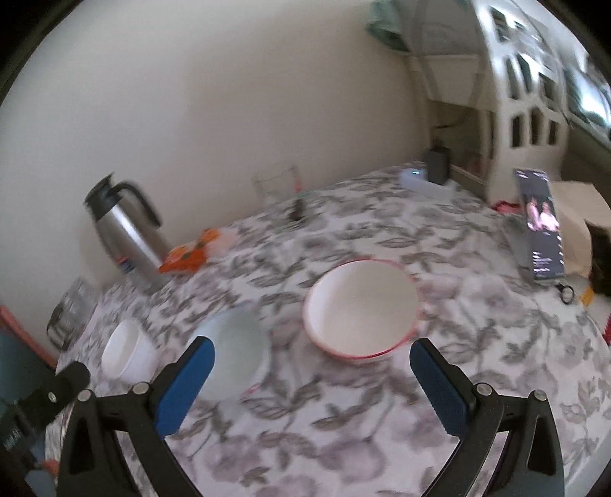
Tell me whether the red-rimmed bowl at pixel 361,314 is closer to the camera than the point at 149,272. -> yes
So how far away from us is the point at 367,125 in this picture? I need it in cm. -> 48.4 centimetres
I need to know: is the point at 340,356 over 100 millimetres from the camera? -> yes
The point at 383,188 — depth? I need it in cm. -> 46.1 centimetres
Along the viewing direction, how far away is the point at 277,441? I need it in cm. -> 19.6 centimetres
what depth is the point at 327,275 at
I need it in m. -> 0.255 metres
